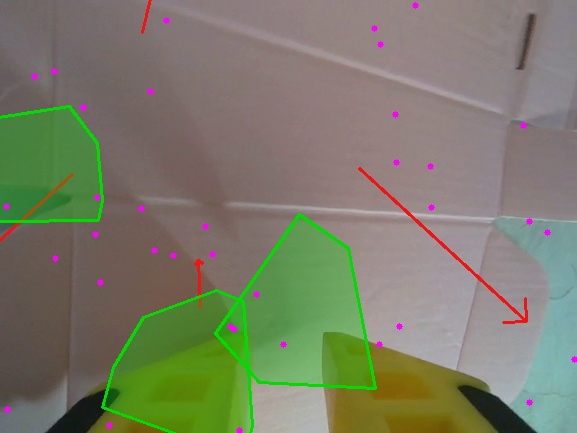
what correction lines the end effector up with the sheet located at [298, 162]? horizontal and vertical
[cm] 0.3 cm to the right, 4.4 cm up
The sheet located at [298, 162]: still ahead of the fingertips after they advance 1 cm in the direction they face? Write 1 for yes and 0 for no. 1
